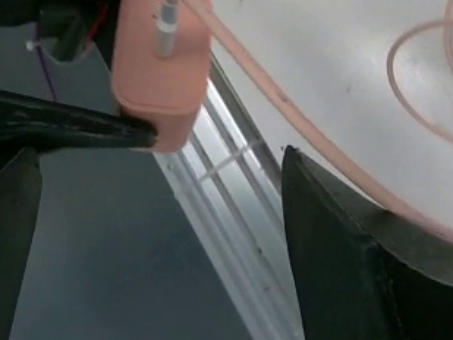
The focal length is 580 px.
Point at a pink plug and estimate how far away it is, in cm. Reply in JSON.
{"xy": [161, 59], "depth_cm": 16.5}
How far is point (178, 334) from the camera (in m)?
0.501
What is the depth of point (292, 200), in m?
0.124
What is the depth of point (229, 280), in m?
0.458
